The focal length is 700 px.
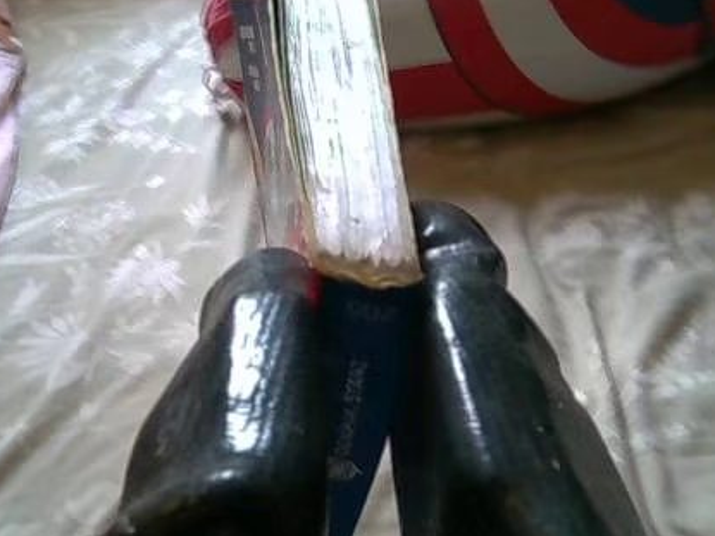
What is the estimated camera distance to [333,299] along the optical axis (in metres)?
0.075

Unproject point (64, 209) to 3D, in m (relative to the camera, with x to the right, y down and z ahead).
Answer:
(-0.331, -0.065, 0.760)

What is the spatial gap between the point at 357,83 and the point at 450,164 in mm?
694

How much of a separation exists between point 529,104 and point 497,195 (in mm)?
118

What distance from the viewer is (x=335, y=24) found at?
9.4 cm

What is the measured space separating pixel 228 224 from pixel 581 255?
35.1cm

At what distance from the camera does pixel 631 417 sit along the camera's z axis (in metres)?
0.505

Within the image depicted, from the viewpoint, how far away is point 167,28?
43.47 inches

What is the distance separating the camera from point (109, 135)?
873mm

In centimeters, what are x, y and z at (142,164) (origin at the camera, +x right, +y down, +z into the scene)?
(-26.0, -12.3, 81.8)

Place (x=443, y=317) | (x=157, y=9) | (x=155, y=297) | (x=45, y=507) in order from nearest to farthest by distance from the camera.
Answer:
1. (x=443, y=317)
2. (x=45, y=507)
3. (x=155, y=297)
4. (x=157, y=9)

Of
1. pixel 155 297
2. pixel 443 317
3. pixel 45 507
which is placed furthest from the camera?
pixel 155 297

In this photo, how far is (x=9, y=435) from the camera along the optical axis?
1.730 ft

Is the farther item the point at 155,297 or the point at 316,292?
the point at 155,297

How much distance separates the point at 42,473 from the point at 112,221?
315 millimetres

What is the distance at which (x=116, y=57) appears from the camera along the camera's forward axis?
3.406 feet

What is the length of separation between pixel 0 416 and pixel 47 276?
0.576 ft

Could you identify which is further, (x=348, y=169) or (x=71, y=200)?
(x=71, y=200)

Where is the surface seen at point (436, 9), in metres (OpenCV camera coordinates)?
(0.076, -0.255, 0.705)

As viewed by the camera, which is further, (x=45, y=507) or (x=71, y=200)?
(x=71, y=200)

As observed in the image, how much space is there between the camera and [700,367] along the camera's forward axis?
0.540 meters

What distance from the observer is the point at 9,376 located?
576 millimetres

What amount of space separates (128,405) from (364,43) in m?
0.511
